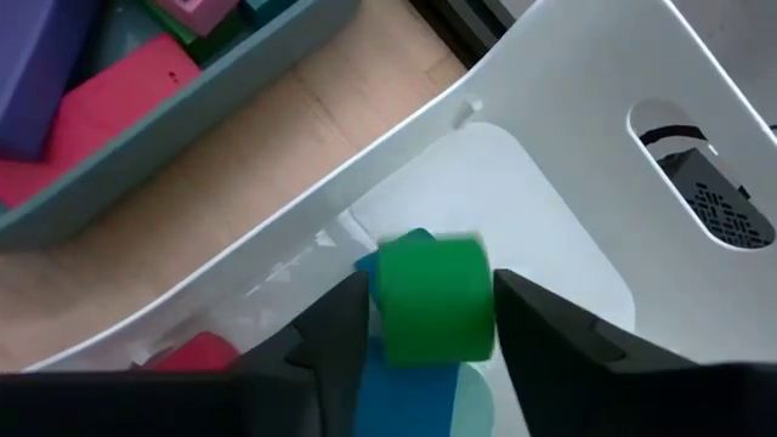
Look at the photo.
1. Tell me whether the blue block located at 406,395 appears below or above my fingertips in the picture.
Below
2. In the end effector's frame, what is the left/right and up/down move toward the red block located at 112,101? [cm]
Left: 10.3 cm, then up: 4.8 cm
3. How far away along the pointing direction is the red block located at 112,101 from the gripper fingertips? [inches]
About 1.5 in
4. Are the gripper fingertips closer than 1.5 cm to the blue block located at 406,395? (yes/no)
No
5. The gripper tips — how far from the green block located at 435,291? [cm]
About 1.5 cm
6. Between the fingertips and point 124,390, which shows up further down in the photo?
Point 124,390
